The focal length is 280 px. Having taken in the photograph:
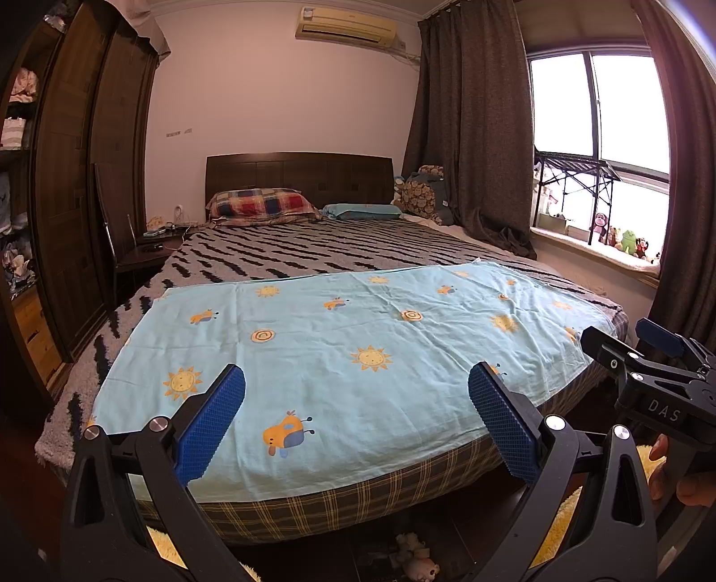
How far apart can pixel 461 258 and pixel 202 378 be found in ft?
3.195

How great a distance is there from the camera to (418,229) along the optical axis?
1620 millimetres

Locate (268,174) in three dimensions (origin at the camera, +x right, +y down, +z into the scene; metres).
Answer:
(-0.662, -0.837, 1.826)

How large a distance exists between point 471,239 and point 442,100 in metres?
1.115

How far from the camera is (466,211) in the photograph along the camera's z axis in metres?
1.577

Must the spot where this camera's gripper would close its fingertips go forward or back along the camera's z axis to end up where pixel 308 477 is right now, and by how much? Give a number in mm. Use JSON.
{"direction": "forward", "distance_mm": 106}

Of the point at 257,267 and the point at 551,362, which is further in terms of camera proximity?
the point at 257,267

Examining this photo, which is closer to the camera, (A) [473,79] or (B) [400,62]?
(A) [473,79]

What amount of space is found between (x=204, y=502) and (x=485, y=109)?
1.941 m

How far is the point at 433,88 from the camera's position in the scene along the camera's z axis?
1.728m

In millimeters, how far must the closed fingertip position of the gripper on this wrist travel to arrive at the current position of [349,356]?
295

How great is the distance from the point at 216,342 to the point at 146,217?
76.41 inches

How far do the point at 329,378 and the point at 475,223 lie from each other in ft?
4.793

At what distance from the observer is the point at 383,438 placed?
0.278m

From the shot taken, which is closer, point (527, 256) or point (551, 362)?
point (551, 362)

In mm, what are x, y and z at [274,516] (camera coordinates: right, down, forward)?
(-94, 257, 221)

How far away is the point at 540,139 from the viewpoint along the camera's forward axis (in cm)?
168.7

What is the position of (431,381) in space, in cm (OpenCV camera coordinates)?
(10.1, 12.8, 35.9)

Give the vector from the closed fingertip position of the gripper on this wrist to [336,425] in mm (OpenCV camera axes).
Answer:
(-25, 121, 157)

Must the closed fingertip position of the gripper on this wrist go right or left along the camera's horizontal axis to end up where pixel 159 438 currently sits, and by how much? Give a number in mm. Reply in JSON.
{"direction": "left", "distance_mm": 59}

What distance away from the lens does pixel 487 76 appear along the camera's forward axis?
3.853ft

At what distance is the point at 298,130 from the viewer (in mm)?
1838

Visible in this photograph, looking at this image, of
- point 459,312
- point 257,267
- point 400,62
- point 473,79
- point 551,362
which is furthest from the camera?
point 400,62

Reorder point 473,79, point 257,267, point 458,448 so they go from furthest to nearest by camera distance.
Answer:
1. point 473,79
2. point 257,267
3. point 458,448

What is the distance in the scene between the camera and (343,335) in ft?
1.569

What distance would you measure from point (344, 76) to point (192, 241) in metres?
1.768

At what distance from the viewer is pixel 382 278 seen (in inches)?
29.54
